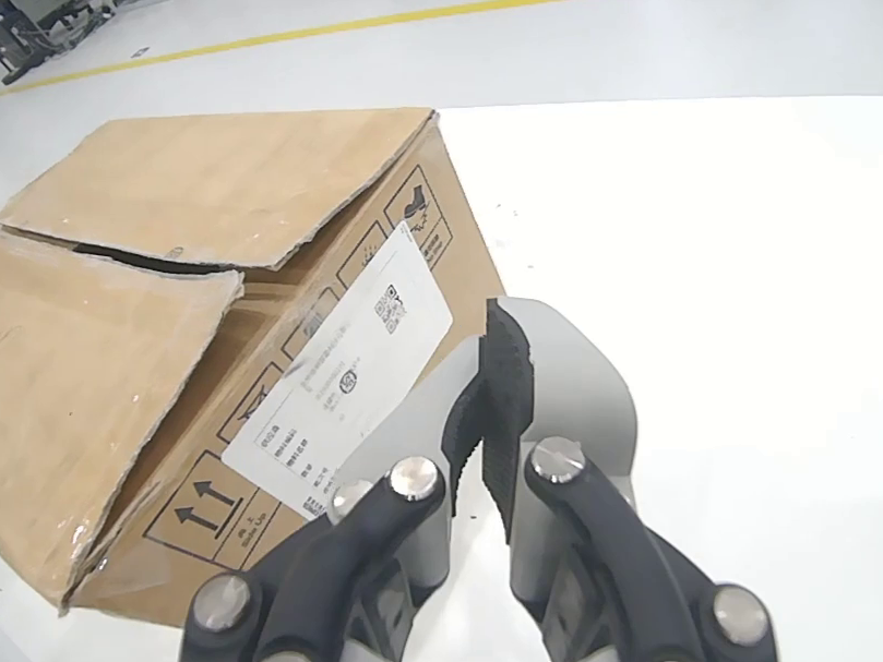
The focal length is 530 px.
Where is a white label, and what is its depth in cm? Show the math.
Position in the image: (373, 346)
Edges: (266, 491), (430, 272)
Size in the image = √((430 - 266)² + (491 - 272)²) = 274 px
True size ≈ 12.5 cm
Distance from the camera = focal length × true size / size in the image = 530 × 12.5 / 274 = 24.2 cm
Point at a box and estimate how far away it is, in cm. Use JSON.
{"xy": [78, 361], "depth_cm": 21.4}
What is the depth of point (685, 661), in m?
0.061
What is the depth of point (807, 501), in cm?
25.1
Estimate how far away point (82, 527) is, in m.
0.164
